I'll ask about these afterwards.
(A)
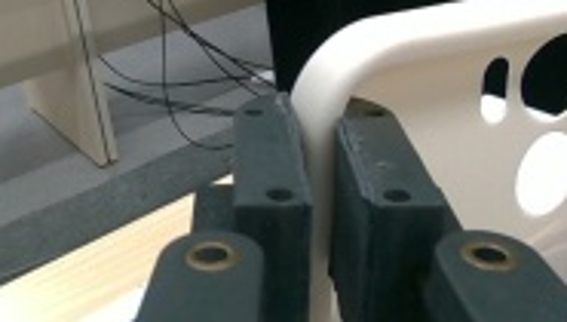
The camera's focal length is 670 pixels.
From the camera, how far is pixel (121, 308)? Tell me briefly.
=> The distance between the lens and pixel (121, 308) is 1.5 feet.
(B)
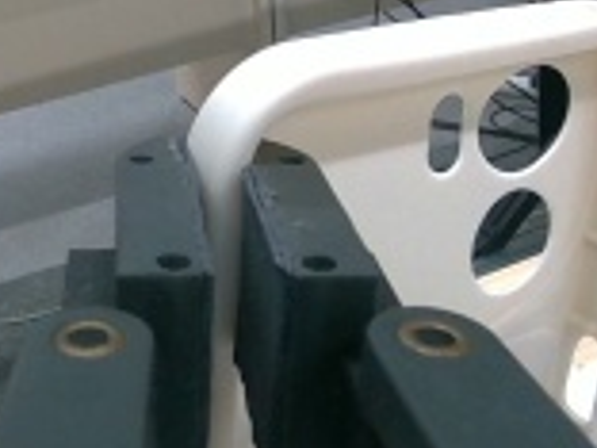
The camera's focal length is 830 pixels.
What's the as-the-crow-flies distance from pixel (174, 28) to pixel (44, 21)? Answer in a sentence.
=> The real-world distance between pixel (174, 28) and pixel (44, 21) is approximately 0.9 feet.
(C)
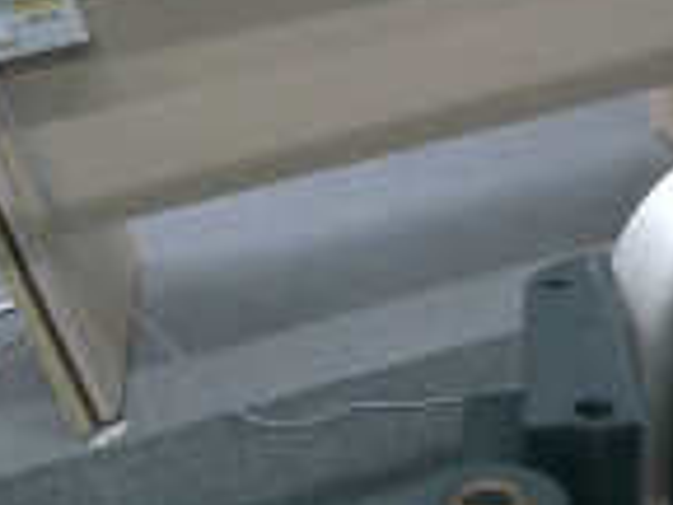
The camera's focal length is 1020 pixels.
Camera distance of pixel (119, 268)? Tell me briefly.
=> The z-distance from the camera to pixel (119, 268) is 6.5 feet.
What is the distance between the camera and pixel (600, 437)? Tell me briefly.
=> The camera is separated from pixel (600, 437) by 0.2 feet.
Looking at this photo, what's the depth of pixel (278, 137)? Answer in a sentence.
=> Seen from the camera, pixel (278, 137) lies at a depth of 5.1 feet.
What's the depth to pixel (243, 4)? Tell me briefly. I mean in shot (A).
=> The camera sees pixel (243, 4) at a depth of 6.5 feet.
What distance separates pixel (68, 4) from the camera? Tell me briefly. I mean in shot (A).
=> The photo places pixel (68, 4) at a depth of 5.4 feet.
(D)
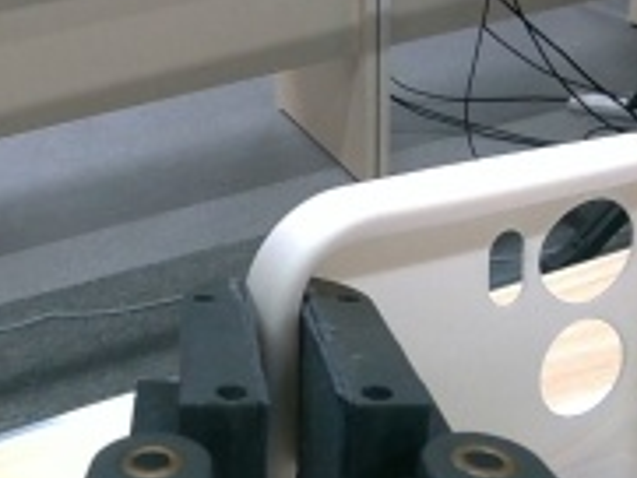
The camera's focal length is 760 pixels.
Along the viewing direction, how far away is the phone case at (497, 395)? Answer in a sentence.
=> Looking through the camera, the phone case at (497, 395) is about 0.4 feet away.
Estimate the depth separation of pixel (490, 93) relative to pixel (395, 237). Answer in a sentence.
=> From the viewpoint, pixel (490, 93) is farther than pixel (395, 237) by approximately 6.8 feet.
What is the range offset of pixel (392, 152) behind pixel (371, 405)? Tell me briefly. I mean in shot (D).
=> Relative to pixel (371, 405), pixel (392, 152) is further back by 6.2 feet.
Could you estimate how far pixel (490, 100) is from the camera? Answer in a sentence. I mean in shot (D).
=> From the look of it, pixel (490, 100) is 7.1 feet from the camera.
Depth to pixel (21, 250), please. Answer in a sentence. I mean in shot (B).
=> The estimated depth of pixel (21, 250) from the camera is 5.7 feet.
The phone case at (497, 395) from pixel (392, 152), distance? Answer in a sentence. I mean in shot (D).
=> Taking depth into account, the phone case at (497, 395) and pixel (392, 152) are 6.1 feet apart.
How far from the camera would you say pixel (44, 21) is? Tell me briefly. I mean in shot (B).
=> Pixel (44, 21) lies at roughly 4.9 feet from the camera.
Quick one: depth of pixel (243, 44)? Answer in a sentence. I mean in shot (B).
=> The estimated depth of pixel (243, 44) from the camera is 5.7 feet.
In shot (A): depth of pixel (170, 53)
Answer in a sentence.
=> The distance from the camera to pixel (170, 53) comes out to 7.6 feet.
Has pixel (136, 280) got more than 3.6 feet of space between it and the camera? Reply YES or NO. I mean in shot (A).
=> NO.
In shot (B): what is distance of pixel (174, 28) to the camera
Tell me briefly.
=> In camera coordinates, pixel (174, 28) has a depth of 5.4 feet.
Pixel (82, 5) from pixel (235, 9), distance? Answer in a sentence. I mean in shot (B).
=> A straight line from pixel (82, 5) to pixel (235, 9) would be 1.1 feet long.
